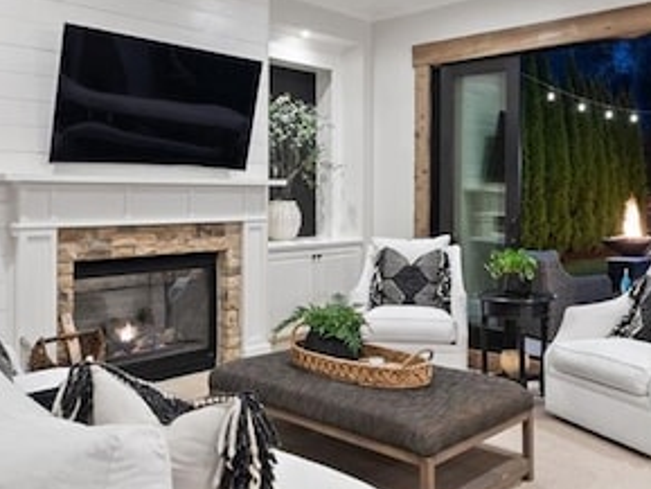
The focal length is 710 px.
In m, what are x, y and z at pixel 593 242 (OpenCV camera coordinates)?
(2.78, -0.03, 7.17)

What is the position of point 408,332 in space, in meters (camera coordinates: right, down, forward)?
(0.54, 0.54, 4.50)

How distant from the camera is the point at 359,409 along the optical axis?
9.00 feet

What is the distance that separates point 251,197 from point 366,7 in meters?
2.08

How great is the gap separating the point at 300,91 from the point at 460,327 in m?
2.61

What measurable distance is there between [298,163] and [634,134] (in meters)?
3.90

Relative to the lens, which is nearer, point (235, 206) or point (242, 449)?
point (242, 449)

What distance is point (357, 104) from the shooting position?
6.16 meters

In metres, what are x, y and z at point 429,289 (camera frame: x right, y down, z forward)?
(0.72, 0.30, 4.85)

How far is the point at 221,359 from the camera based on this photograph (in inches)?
198

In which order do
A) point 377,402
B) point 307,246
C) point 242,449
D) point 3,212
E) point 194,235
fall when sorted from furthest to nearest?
point 307,246 > point 194,235 > point 3,212 > point 377,402 > point 242,449

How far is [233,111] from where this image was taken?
190 inches

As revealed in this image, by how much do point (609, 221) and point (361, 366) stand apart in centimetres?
519

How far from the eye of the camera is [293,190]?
6.02 meters

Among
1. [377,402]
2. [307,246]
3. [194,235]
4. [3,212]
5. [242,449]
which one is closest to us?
[242,449]

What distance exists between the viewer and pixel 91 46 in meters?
4.07

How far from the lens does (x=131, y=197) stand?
4.43 meters

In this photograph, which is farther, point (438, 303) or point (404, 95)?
point (404, 95)

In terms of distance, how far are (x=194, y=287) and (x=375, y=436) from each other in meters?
2.61

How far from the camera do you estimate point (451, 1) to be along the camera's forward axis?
5.54m

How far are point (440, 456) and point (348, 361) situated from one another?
2.25 feet

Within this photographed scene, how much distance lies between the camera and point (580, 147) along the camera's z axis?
6945mm
